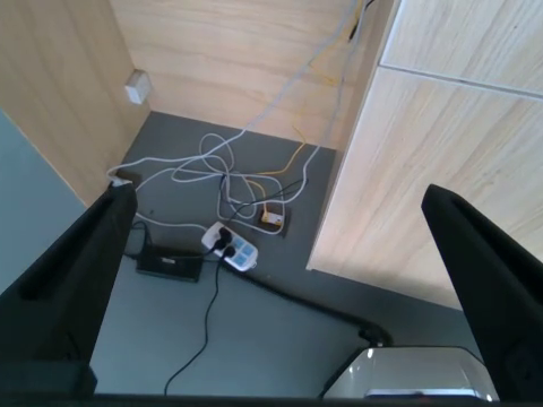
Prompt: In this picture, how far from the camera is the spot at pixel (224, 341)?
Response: 97.6 centimeters

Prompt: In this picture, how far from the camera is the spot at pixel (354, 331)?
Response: 100.4 centimeters

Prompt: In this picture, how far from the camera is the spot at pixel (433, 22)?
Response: 39.4 centimeters

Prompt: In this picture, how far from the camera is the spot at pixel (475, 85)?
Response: 44.2 centimeters

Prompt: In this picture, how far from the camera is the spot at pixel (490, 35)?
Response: 39.2 centimeters

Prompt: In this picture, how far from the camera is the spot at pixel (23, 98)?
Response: 81.0 centimeters

